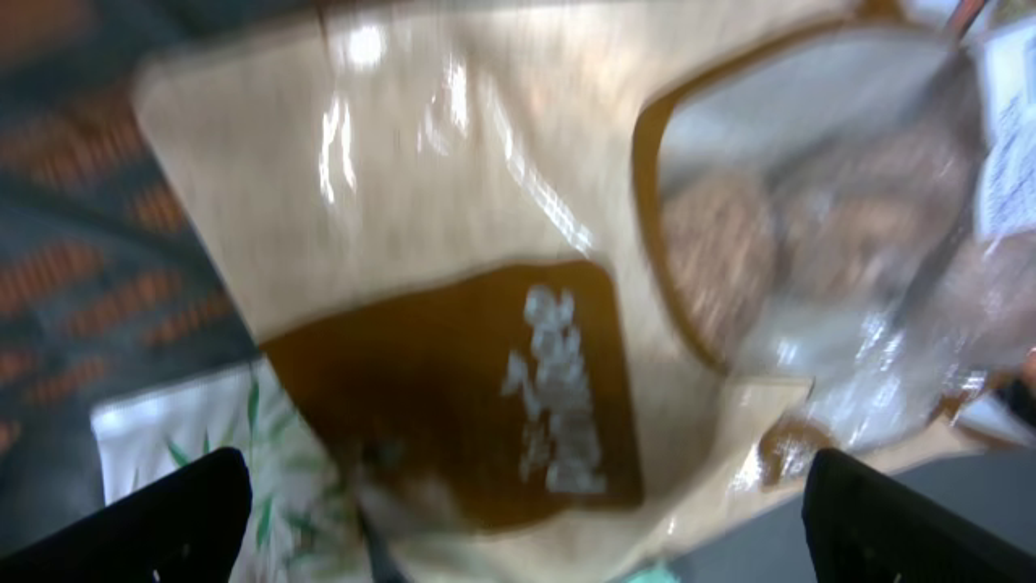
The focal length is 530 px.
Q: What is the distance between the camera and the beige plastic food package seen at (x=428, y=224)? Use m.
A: roughly 0.094 meters
